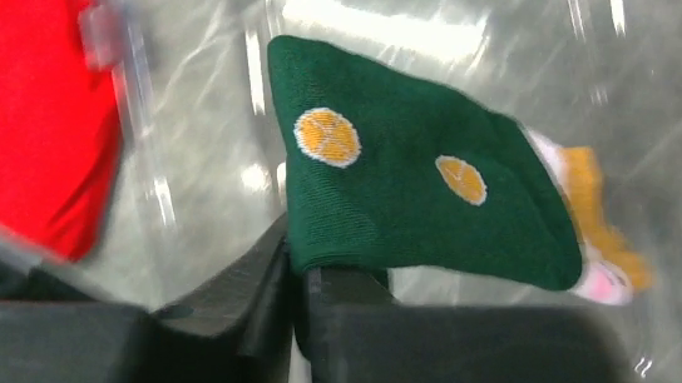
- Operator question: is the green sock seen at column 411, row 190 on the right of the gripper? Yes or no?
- Yes.
